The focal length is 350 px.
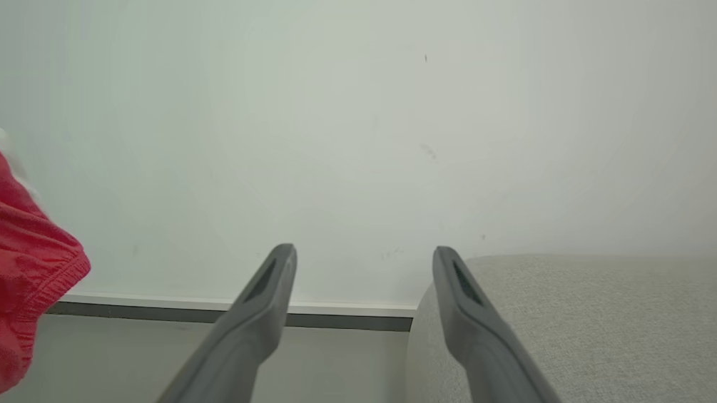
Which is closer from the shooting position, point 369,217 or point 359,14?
point 359,14

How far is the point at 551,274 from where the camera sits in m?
0.41

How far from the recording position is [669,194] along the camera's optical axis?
66.5 centimetres

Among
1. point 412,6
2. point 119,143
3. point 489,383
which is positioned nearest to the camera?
point 489,383

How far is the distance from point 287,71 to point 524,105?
42.6cm

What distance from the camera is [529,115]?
0.64 metres

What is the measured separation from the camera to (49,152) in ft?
2.35

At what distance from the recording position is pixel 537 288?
1.263ft

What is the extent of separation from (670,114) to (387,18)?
21.31 inches

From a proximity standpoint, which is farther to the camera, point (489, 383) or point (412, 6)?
point (412, 6)

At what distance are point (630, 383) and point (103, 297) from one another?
1.01 metres

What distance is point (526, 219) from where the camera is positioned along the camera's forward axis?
2.314ft

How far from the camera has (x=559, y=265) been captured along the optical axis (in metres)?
0.43

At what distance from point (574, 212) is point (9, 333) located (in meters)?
0.82

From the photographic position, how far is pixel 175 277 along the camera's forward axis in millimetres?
806

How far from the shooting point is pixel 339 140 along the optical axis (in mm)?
676

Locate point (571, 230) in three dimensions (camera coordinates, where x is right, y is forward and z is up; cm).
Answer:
(44.4, 70.8, -6.0)

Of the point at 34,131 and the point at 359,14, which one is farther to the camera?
the point at 34,131

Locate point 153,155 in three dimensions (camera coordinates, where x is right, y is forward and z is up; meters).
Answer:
(-0.405, 0.708, 0.091)

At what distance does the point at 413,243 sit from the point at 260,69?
0.45 metres

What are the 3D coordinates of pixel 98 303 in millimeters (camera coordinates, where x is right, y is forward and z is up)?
(-628, 827, -246)

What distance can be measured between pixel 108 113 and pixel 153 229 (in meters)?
0.24

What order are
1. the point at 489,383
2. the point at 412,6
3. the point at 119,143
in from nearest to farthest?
the point at 489,383 → the point at 412,6 → the point at 119,143
